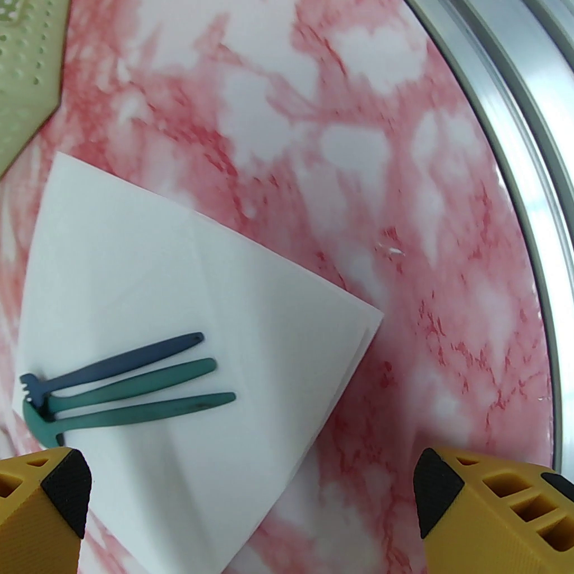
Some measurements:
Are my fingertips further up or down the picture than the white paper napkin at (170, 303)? Down.
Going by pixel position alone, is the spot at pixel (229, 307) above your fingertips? Yes.
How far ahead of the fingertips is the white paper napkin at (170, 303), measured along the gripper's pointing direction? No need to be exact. About 7cm.
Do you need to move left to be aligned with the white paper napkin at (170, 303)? Yes.
